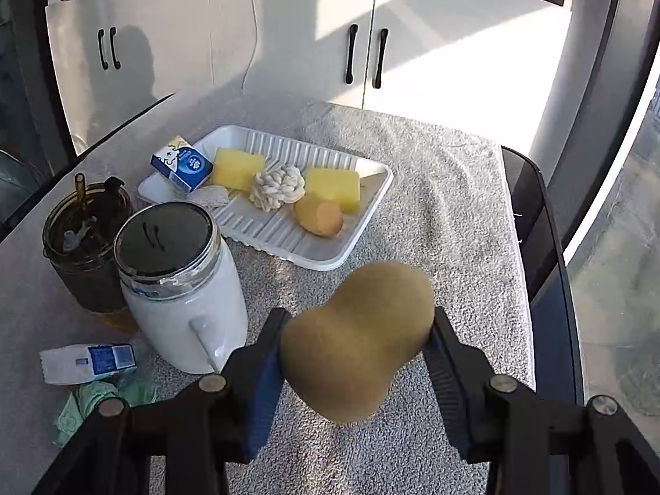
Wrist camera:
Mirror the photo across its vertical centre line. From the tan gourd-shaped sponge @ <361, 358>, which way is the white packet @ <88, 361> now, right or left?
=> Right
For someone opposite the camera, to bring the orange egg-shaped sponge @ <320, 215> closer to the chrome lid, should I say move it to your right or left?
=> Right
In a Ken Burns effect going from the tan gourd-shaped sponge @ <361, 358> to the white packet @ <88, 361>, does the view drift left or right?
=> Left
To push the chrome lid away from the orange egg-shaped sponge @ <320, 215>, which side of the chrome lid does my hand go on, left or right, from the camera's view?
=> Right
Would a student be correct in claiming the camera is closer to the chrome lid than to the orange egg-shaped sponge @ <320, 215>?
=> Yes
